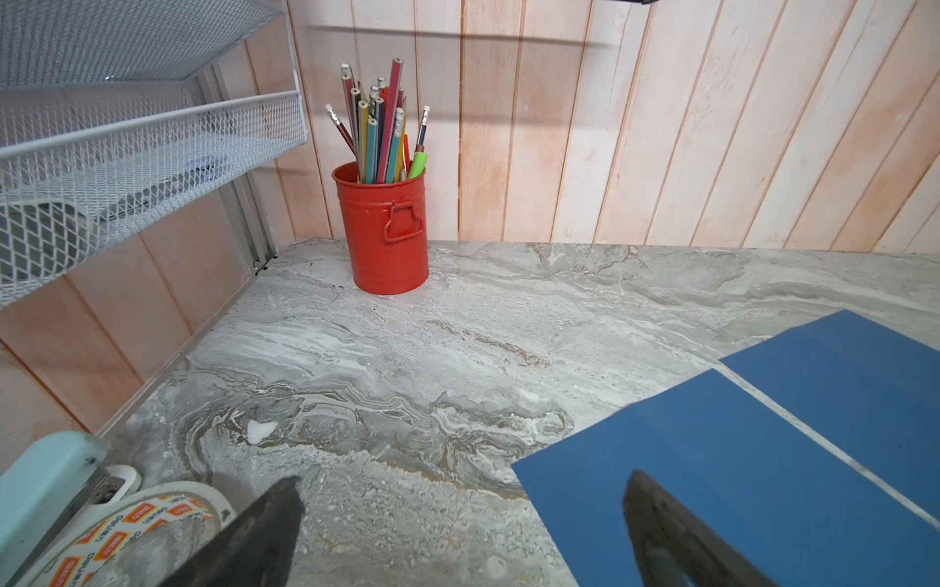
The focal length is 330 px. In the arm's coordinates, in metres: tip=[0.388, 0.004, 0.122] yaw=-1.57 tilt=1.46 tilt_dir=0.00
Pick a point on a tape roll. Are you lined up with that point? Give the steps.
Tape roll: at (150, 524)
Where the gripper would land if lowered straight down: below the picture
Gap right in the picture ~ -0.175 m
Gap up in the picture ~ 0.036 m
Picture right, in the arm's axes = (cos(yaw), sin(yaw)) = (cos(-1.57), sin(-1.57)) = (0.001, -1.000)
Picture up, in the arm's axes = (-sin(yaw), cos(yaw)) = (1.000, 0.001)
Move = gap right * picture right + gap up * picture up = -0.175 * (0.001, -1.000) + 0.036 * (1.000, 0.001) = (0.036, 0.175) m
Target = tip + move = (0.388, 0.004) + (0.036, 0.175) = (0.424, 0.179) m
Length of the move = sqrt(0.036**2 + 0.175**2) = 0.179 m
Lined up (within 0.02 m)? 0.179 >= 0.02, so no
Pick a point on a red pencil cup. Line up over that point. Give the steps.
Red pencil cup: at (387, 234)
Where the gripper would land if lowered straight down: below the picture
Gap right in the picture ~ -0.073 m
Gap up in the picture ~ 0.245 m
Picture right, in the arm's axes = (cos(yaw), sin(yaw)) = (cos(-1.57), sin(-1.57)) = (0.001, -1.000)
Picture up, in the arm's axes = (-sin(yaw), cos(yaw)) = (1.000, 0.001)
Move = gap right * picture right + gap up * picture up = -0.073 * (0.001, -1.000) + 0.245 * (1.000, 0.001) = (0.245, 0.073) m
Target = tip + move = (0.388, 0.004) + (0.245, 0.073) = (0.633, 0.077) m
Length of the move = sqrt(0.245**2 + 0.073**2) = 0.256 m
Lined up already (within 0.02 m)? 0.256 >= 0.02, so no
